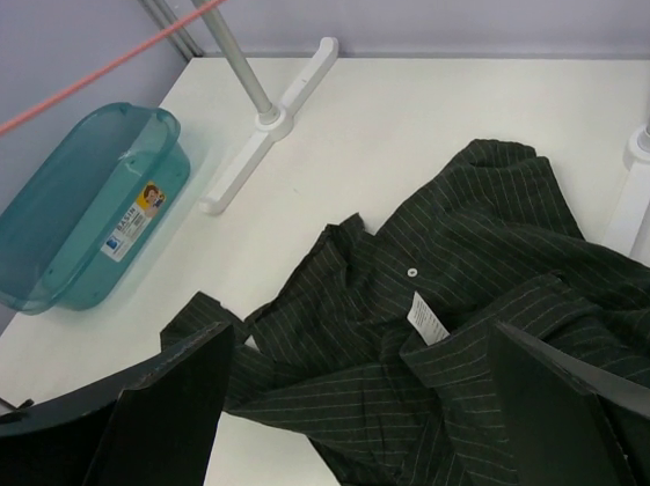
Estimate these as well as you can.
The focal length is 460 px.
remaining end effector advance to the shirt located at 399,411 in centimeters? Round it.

10 centimetres

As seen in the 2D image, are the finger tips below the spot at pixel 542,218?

Yes

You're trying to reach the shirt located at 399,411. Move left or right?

Right

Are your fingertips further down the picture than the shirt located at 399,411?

No

